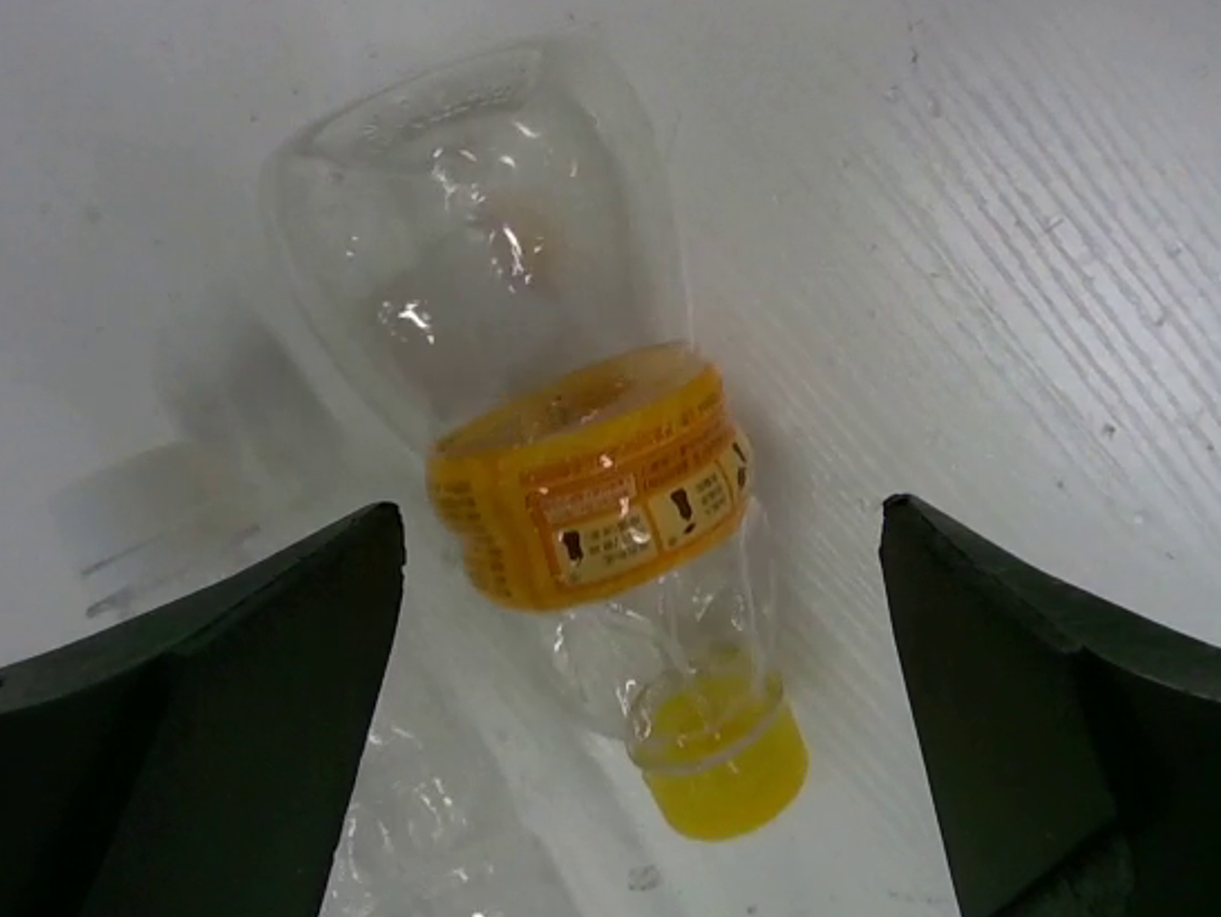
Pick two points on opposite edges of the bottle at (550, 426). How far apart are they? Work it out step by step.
True span ~ 16.0 cm
Edges: (423, 77), (700, 838)
Apparent span = sqrt((700 - 423)**2 + (838 - 77)**2) = 810 px
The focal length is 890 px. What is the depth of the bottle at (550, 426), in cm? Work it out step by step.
Distance from the camera = focal length * true span / apparent span = 890 * 16.0 / 810 = 17.6 cm
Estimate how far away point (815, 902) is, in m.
0.203
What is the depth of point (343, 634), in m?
0.122
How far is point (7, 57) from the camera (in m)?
0.187
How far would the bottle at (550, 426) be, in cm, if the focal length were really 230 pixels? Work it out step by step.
Distance from the camera = focal length * true span / apparent span = 230 * 16.0 / 810 = 4.5 cm
